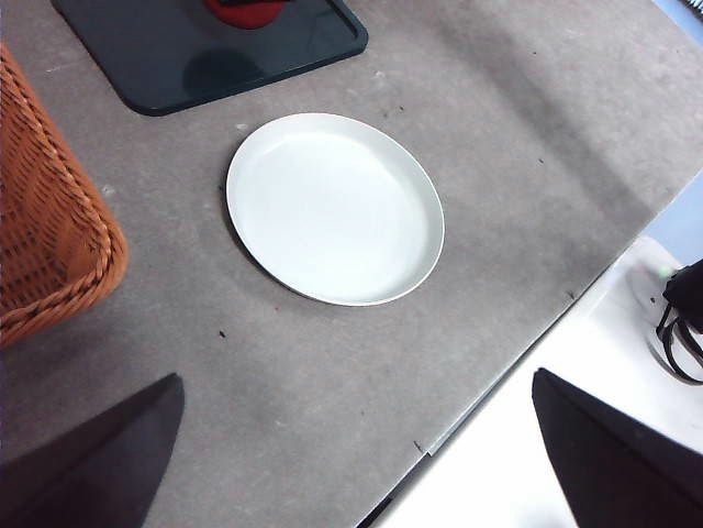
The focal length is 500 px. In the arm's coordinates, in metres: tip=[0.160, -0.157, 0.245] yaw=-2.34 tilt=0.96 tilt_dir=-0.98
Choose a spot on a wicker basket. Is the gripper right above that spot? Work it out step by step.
Wicker basket: at (62, 239)
Where the gripper would land: (257, 508)
Offset right in the picture ≈ -0.139 m
Offset up in the picture ≈ 0.142 m
Picture right, in the arm's axes = (cos(yaw), sin(yaw)) = (cos(-2.34), sin(-2.34)) = (-0.696, -0.718)
Picture up, in the arm's axes = (-sin(yaw), cos(yaw)) = (0.718, -0.696)
Move = offset right * picture right + offset up * picture up = -0.139 * (-0.696, -0.718) + 0.142 * (0.718, -0.696) = (0.199, 0.001) m
Target = tip + move = (0.160, -0.157) + (0.199, 0.001) = (0.359, -0.156) m
Distance to move = sqrt(0.199^2 + 0.001^2) = 0.199 m
Lined up (within 0.02 m)? 0.199 >= 0.02, so no
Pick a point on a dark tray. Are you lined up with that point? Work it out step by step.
Dark tray: at (169, 57)
Where the gripper would land: (257, 508)
Offset right in the picture ≈ -0.115 m
Offset up in the picture ≈ 0.348 m
Picture right, in the arm's axes = (cos(yaw), sin(yaw)) = (cos(-2.34), sin(-2.34)) = (-0.696, -0.718)
Picture up, in the arm's axes = (-sin(yaw), cos(yaw)) = (0.718, -0.696)
Move = offset right * picture right + offset up * picture up = -0.115 * (-0.696, -0.718) + 0.348 * (0.718, -0.696) = (0.330, -0.160) m
Target = tip + move = (0.160, -0.157) + (0.330, -0.160) = (0.490, -0.317) m
Distance to move = sqrt(0.330^2 + (-0.160)^2) = 0.367 m
Lined up (within 0.02 m)? 0.367 >= 0.02, so no
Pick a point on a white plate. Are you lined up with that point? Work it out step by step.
White plate: at (335, 209)
Where the gripper would land: (257, 508)
Offset right in the picture ≈ 0.041 m
Offset up in the picture ≈ 0.229 m
Picture right, in the arm's axes = (cos(yaw), sin(yaw)) = (cos(-2.34), sin(-2.34)) = (-0.696, -0.718)
Picture up, in the arm's axes = (-sin(yaw), cos(yaw)) = (0.718, -0.696)
Move = offset right * picture right + offset up * picture up = 0.041 * (-0.696, -0.718) + 0.229 * (0.718, -0.696) = (0.136, -0.189) m
Target = tip + move = (0.160, -0.157) + (0.136, -0.189) = (0.296, -0.346) m
Distance to move = sqrt(0.136^2 + (-0.189)^2) = 0.233 m
Lined up (within 0.02 m)? 0.233 >= 0.02, so no
